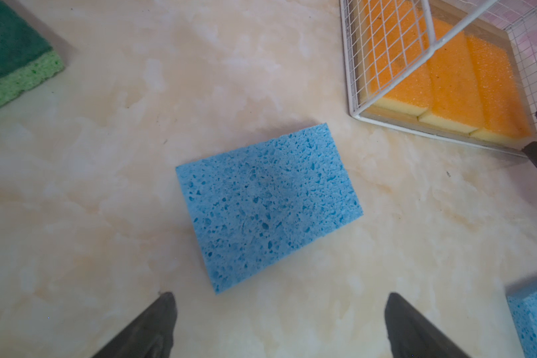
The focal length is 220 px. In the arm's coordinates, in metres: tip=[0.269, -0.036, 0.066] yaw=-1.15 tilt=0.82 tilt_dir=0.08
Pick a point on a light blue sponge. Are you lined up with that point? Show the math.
Light blue sponge: pixel (268, 203)
Where the gripper would land if it went straight down: (245, 286)
Gap right in the picture ≈ 0.010 m
Gap up in the picture ≈ 0.049 m
Picture right, in the arm's axes = (cos(yaw), sin(yaw)) = (cos(-1.15), sin(-1.15)) = (0.408, -0.913)
Picture up, in the arm's axes = (-sin(yaw), cos(yaw)) = (0.913, 0.408)
Move = gap right * picture right + gap up * picture up = 0.010 * (0.408, -0.913) + 0.049 * (0.913, 0.408) = (0.049, 0.011) m
New position = tip + move = (0.269, -0.036) + (0.049, 0.011) = (0.318, -0.025) m
Distance to move = sqrt(0.049^2 + 0.011^2) = 0.050 m
Lined up (within 0.02 m)? 0.050 >= 0.02, so no
